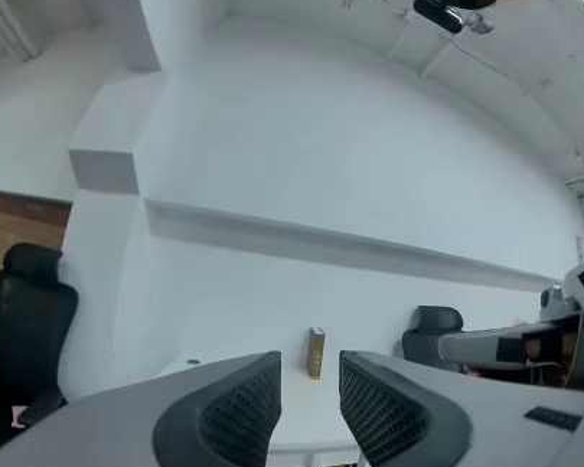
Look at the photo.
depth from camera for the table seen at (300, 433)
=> 501 mm
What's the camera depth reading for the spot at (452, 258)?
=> 1214 mm
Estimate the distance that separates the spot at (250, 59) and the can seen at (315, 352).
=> 1757 mm
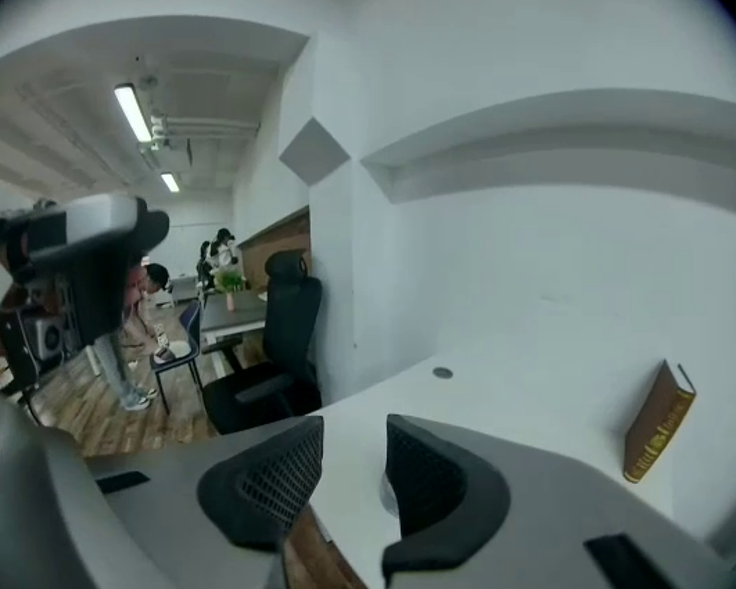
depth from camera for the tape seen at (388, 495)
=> 258 mm
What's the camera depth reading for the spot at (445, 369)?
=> 639 mm
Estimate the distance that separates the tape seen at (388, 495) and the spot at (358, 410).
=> 216 mm
